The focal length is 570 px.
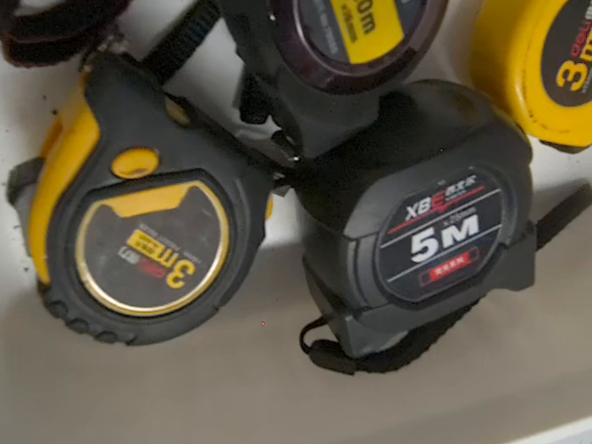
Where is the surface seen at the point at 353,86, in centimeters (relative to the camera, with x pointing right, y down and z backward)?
(1.4, -3.2, -14.4)

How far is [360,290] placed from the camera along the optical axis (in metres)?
0.16

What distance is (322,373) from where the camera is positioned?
176 mm

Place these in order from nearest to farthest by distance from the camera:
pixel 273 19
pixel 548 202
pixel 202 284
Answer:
pixel 273 19 → pixel 202 284 → pixel 548 202

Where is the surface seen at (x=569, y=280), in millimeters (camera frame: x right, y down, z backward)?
(98, 19, -213)

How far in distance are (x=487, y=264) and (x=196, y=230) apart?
86mm

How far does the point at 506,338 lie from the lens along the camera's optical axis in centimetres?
19.8

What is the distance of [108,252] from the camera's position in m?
0.14

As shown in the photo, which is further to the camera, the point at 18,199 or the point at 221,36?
the point at 221,36

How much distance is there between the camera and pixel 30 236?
0.453 feet

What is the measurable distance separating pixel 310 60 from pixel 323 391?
9.0cm

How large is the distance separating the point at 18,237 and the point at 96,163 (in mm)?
51

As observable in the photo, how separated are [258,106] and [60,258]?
0.07 meters

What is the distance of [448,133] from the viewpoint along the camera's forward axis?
148 millimetres

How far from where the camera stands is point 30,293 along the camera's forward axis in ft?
0.56

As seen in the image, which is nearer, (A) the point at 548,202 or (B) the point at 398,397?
(B) the point at 398,397

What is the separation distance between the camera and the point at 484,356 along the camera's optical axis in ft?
0.63

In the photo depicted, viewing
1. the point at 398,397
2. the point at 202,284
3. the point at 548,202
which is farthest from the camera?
the point at 548,202

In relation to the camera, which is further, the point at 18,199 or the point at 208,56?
the point at 208,56

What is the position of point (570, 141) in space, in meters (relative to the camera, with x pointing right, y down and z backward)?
(0.086, -0.024, -0.185)

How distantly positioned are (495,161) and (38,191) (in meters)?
0.12

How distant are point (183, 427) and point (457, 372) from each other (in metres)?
0.09

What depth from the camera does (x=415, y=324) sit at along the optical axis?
174 millimetres
